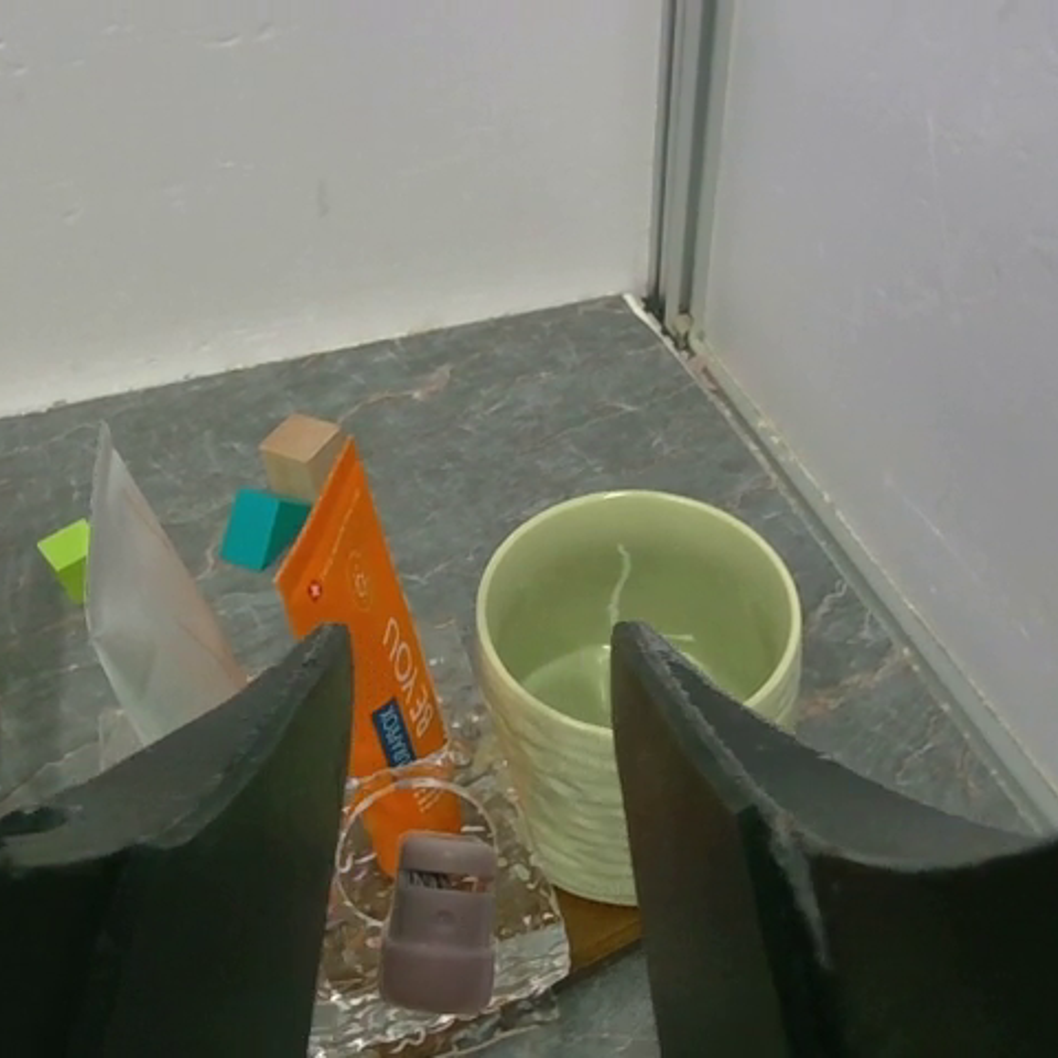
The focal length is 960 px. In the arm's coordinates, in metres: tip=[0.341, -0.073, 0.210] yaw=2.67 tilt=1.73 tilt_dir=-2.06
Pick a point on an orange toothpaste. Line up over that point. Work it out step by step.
Orange toothpaste: at (336, 578)
Where the gripper would land: (514, 948)
Offset right in the picture ≈ -0.034 m
Offset up in the picture ≈ 0.050 m
Picture right, in the arm's axes = (cos(yaw), sin(yaw)) = (cos(2.67), sin(2.67)) = (-0.891, 0.454)
Picture up, in the arm's axes = (-sin(yaw), cos(yaw)) = (-0.454, -0.891)
Move = offset right × picture right + offset up × picture up = -0.034 × (-0.891, 0.454) + 0.050 × (-0.454, -0.891) = (0.008, -0.060) m
Goal = tip + move = (0.341, -0.073) + (0.008, -0.060) = (0.349, -0.133) m
Distance to move = √(0.008² + (-0.060)²) = 0.061 m
Lined up before the move (within 0.02 m)? 0.061 ≥ 0.02, so no
